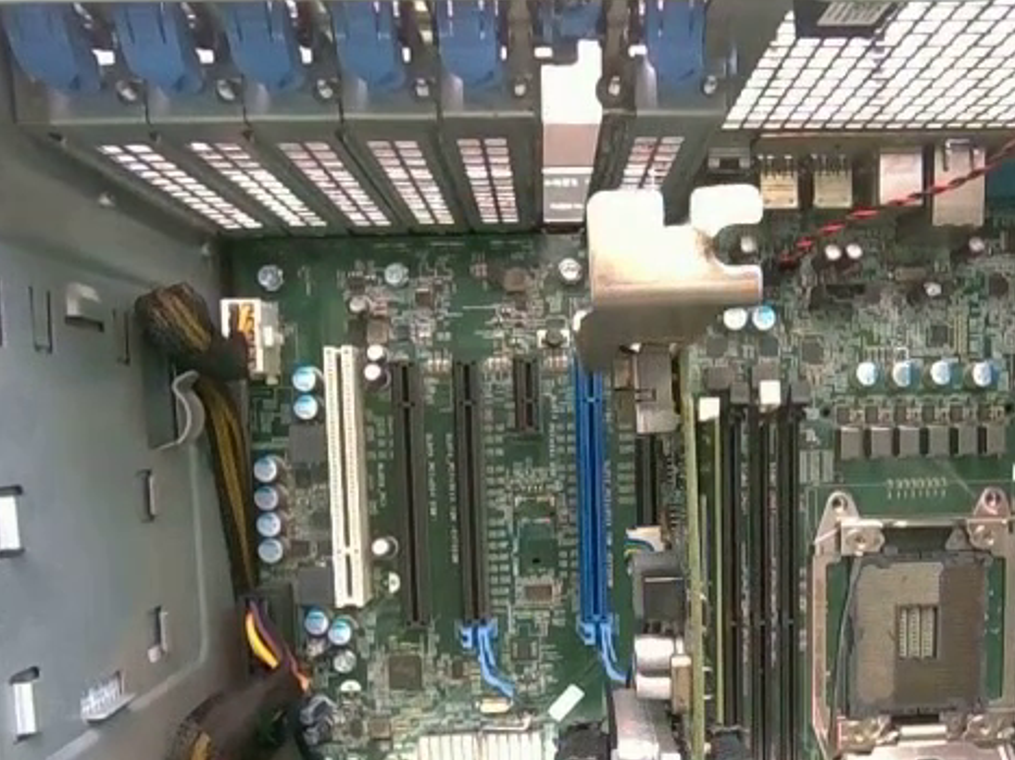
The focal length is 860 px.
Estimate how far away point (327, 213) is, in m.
0.26
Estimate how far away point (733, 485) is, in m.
0.30
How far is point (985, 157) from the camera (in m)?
0.27
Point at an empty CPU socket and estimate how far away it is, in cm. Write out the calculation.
Pixel: (918, 622)
Opposite edges: (918, 554), (918, 713)
Apparent span = 713 − 554 = 159 px
True span ≈ 5.8 cm
Distance from the camera = focal length × true span ÷ apparent span = 860 × 5.8 ÷ 159 = 31.4 cm
